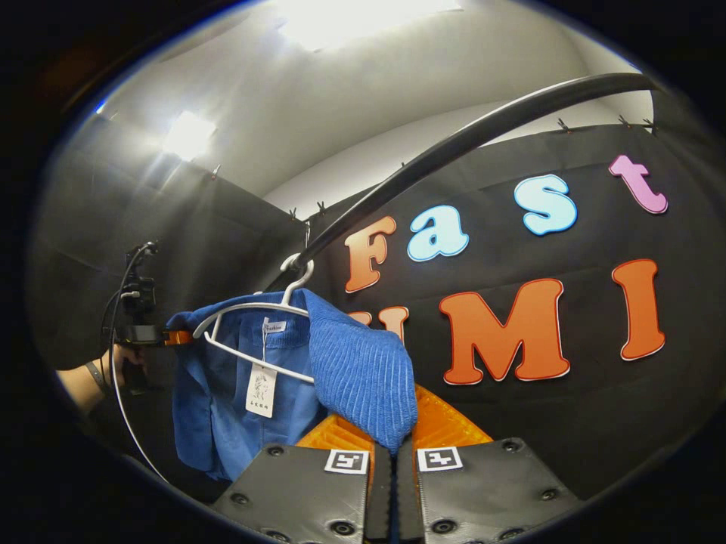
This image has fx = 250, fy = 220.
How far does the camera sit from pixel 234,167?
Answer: 2.19 meters
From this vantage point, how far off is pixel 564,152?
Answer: 0.57 meters
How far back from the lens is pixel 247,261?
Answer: 1.10 meters
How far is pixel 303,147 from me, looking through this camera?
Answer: 2.11 meters
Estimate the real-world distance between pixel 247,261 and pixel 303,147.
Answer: 1.69 meters
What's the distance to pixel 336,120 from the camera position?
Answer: 1.82 meters
